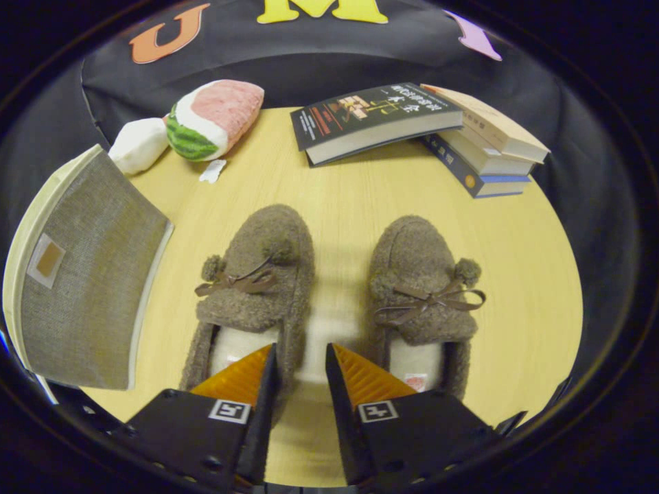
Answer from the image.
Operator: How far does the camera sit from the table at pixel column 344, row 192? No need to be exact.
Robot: about 0.28m
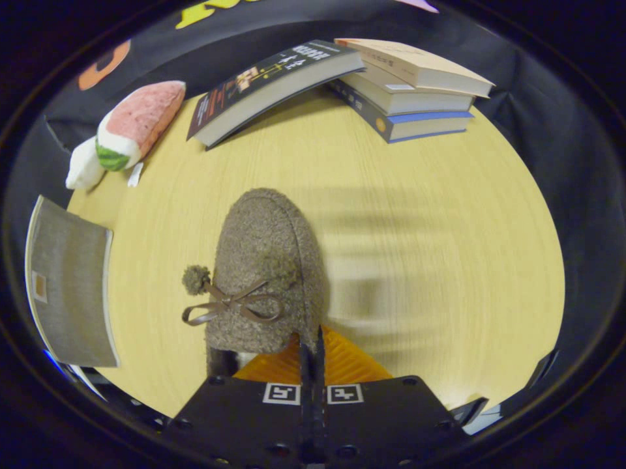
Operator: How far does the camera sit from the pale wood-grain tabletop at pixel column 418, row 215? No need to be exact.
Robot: about 0.19m
